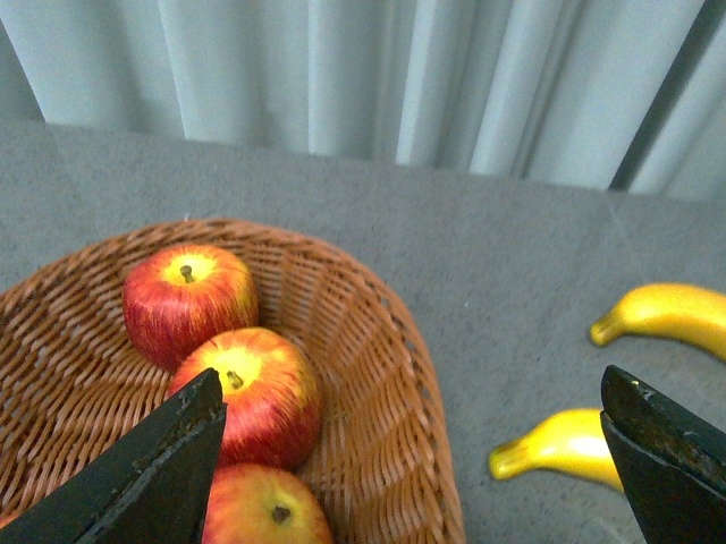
lateral move to align with the apple at [190, 294]: left: 9.8 centimetres
the basket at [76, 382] lateral side vs the fingertips: left
depth of the apple at [190, 294]: 23.1 centimetres
TCP correction for the yellow banana at [568, 444]: right: 10.2 centimetres and down: 13.5 centimetres
the yellow banana at [568, 444] depth along approach from the gripper tips: 8.8 centimetres
the basket offset from the fingertips along pointing direction: 11.7 centimetres
